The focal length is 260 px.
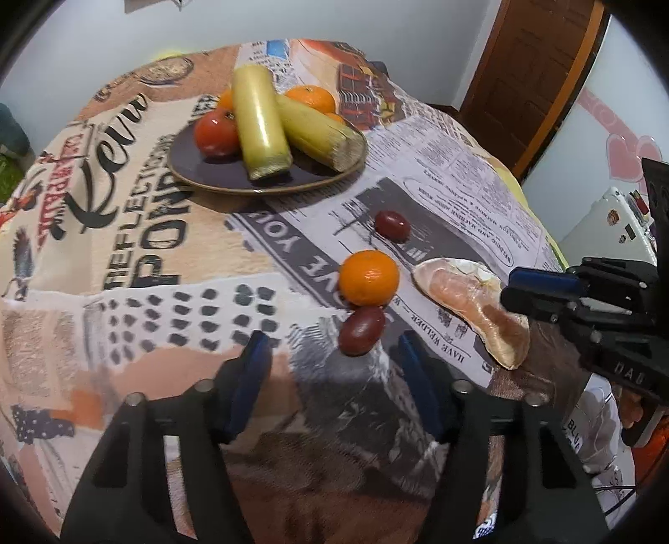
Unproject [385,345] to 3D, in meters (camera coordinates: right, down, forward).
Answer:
(0.028, 0.043, 0.139)

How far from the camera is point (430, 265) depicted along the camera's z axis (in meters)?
0.170

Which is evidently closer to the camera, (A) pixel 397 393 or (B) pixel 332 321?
(A) pixel 397 393

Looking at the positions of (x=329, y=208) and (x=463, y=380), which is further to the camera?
(x=329, y=208)

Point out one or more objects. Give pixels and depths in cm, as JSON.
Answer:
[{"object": "slice", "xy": [473, 308], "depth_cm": 15.6}, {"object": "orange", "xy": [369, 277], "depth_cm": 13.2}, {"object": "cloth", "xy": [126, 260], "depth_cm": 14.5}, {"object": "plate", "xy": [197, 172], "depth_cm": 17.9}]

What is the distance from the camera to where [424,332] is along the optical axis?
0.149m

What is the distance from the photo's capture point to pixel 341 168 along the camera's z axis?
0.192m

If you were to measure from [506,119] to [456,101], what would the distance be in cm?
51.9

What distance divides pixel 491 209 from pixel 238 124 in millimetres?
257

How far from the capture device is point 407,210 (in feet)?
0.695

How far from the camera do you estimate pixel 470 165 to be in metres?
0.279

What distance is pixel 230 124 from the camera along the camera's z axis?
179 millimetres

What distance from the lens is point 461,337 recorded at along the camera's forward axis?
0.499ft

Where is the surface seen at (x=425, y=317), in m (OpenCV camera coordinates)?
(0.058, 0.031, 0.156)

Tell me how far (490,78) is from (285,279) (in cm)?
223.5

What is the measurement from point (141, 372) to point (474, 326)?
0.695 ft

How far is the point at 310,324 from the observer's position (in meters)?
0.140

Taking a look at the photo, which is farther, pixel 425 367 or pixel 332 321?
pixel 332 321
